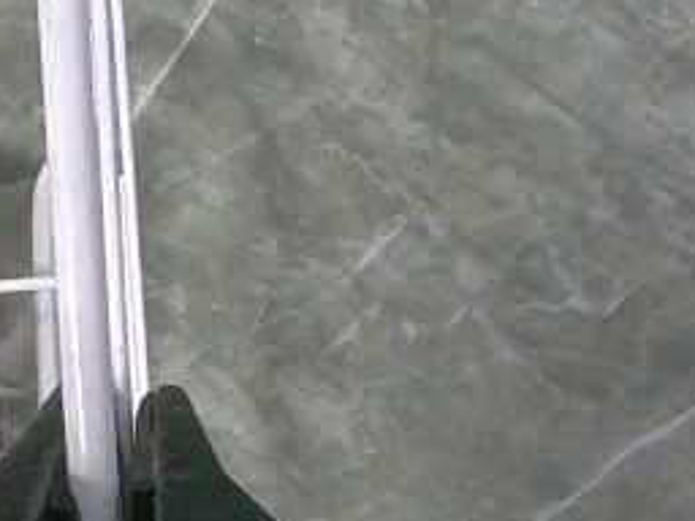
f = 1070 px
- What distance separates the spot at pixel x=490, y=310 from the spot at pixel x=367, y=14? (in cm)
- That's roughly 7.5 cm.
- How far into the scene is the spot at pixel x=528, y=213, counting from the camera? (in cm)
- Around 26.3 cm.
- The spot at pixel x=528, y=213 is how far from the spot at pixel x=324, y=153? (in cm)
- ~5.0 cm
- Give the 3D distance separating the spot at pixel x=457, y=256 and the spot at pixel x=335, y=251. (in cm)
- That's roughly 2.9 cm.
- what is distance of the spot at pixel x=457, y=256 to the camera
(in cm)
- Around 25.9 cm.
